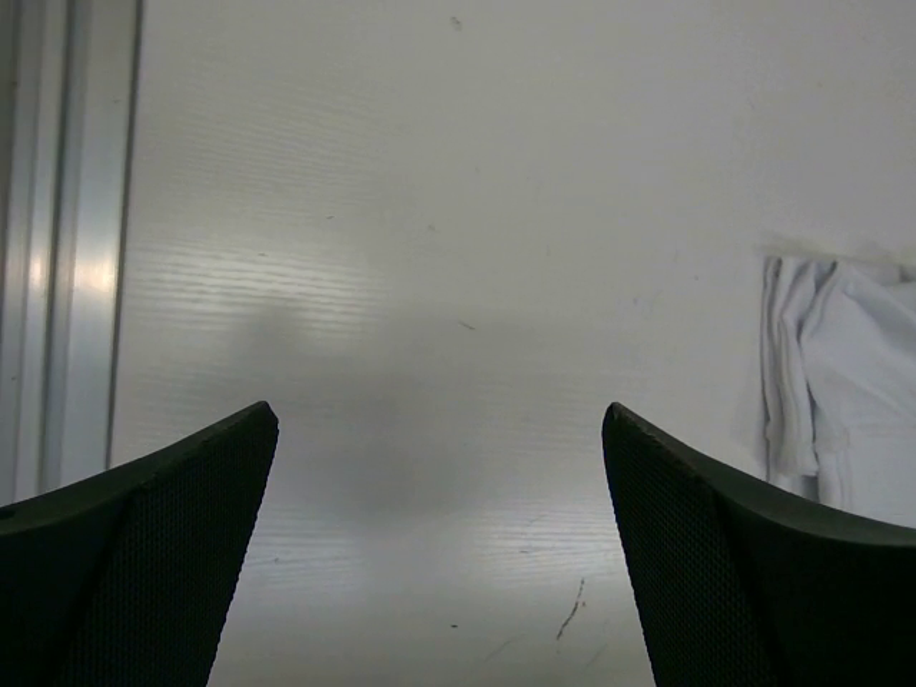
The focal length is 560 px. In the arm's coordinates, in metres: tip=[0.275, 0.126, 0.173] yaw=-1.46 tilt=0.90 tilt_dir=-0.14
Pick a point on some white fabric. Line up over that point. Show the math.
White fabric: at (837, 342)
Where the gripper would land: (356, 373)
Offset right in the image ≈ 0.350 m
Offset up in the image ≈ 0.019 m
Image right, in the arm's axes = (cos(yaw), sin(yaw)) = (cos(-1.46), sin(-1.46)) = (0.111, -0.994)
Image up, in the arm's axes = (-sin(yaw), cos(yaw)) = (0.994, 0.111)
Move = offset right * image right + offset up * image up = 0.350 * (0.111, -0.994) + 0.019 * (0.994, 0.111) = (0.058, -0.346) m
New position = tip + move = (0.275, 0.126) + (0.058, -0.346) = (0.333, -0.220) m
Length of the move = sqrt(0.058^2 + (-0.346)^2) = 0.351 m
Lined up before moving (within 0.02 m)? 0.351 >= 0.02, so no
